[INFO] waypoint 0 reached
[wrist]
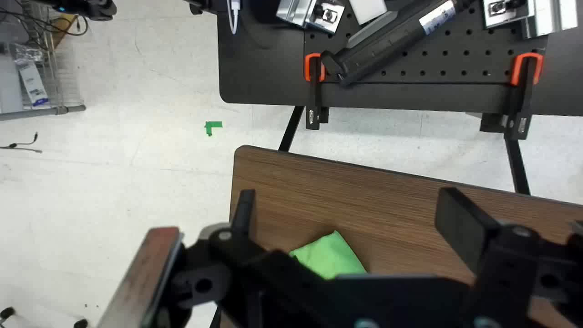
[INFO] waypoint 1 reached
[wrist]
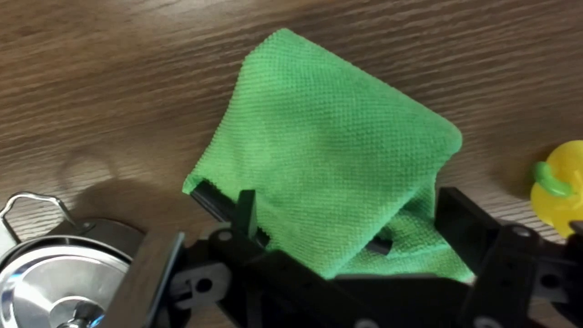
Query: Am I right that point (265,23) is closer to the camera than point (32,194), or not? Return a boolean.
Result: true
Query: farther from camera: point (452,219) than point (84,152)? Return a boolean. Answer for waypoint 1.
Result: false
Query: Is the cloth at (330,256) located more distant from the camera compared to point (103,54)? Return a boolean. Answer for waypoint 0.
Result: false
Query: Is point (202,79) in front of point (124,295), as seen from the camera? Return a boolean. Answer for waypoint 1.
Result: false
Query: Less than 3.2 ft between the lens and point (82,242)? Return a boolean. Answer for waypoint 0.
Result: false
